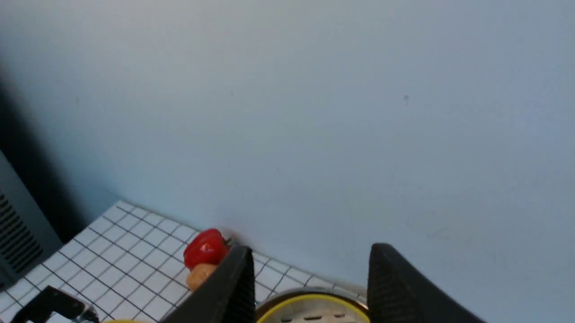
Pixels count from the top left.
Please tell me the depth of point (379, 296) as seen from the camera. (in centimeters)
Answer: I'd estimate 10.3 centimeters.
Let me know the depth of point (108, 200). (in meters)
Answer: 1.052 meters, roughly.
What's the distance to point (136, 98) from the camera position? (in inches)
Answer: 27.1 inches.
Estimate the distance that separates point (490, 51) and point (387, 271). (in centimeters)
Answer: Straight line: 31.9 centimeters.
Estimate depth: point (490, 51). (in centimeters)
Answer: I'd estimate 35.3 centimeters.
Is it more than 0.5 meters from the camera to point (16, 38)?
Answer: yes
